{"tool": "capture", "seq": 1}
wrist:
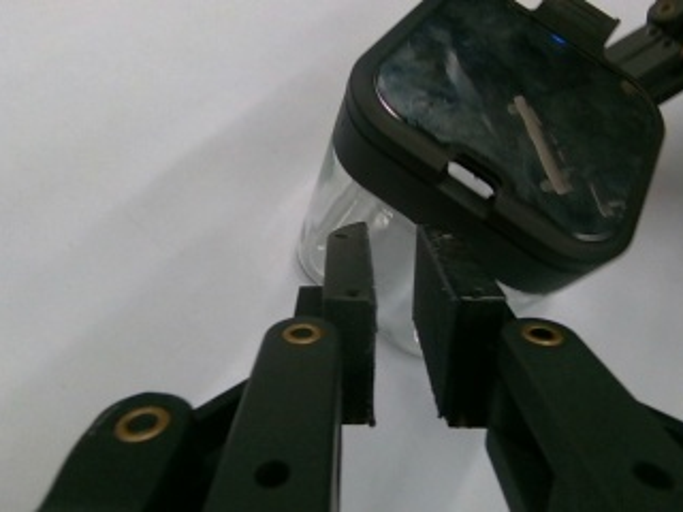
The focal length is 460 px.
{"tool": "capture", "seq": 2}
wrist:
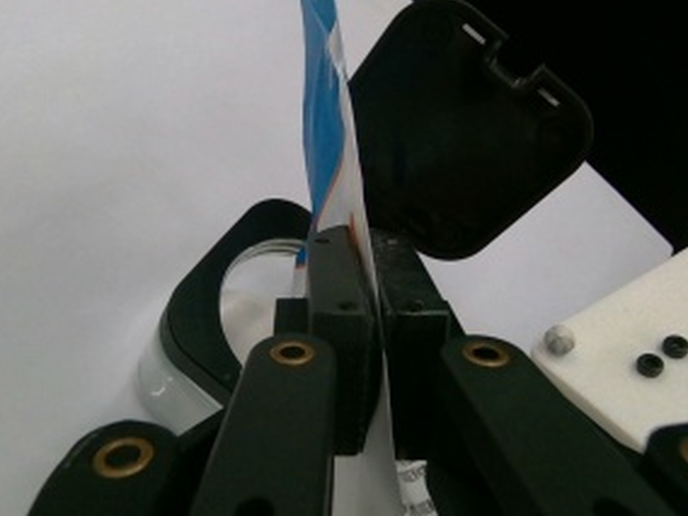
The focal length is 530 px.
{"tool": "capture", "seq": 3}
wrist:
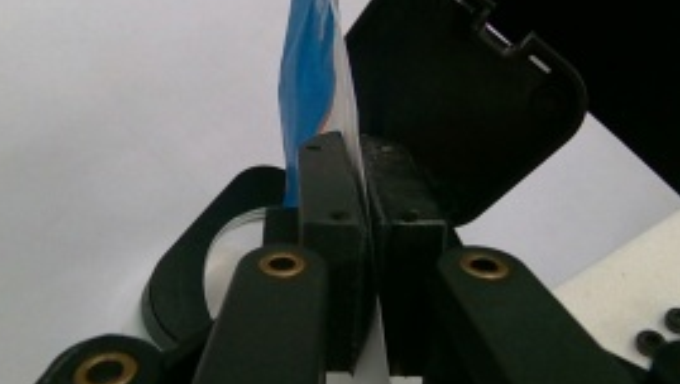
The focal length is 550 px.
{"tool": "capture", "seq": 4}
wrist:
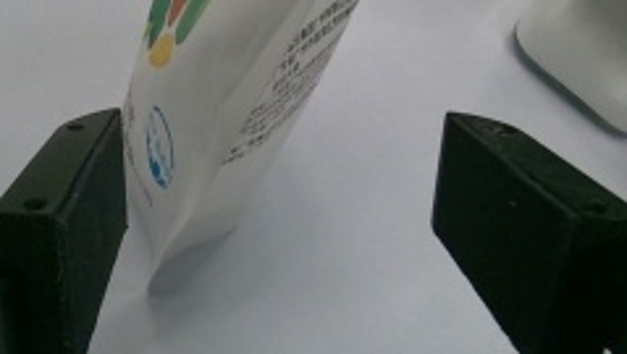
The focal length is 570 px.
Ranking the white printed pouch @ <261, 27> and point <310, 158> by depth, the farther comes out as point <310, 158>.
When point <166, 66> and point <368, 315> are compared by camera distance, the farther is point <368, 315>.
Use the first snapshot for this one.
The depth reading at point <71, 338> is 14.4 cm.
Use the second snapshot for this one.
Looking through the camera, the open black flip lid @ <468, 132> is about 17.2 cm away.
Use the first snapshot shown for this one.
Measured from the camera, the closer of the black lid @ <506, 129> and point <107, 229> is the black lid @ <506, 129>.
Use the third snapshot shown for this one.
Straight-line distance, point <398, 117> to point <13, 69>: 19.5 cm.
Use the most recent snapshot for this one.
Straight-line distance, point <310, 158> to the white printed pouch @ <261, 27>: 9.7 cm.
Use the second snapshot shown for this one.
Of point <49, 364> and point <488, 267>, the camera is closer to point <49, 364>.
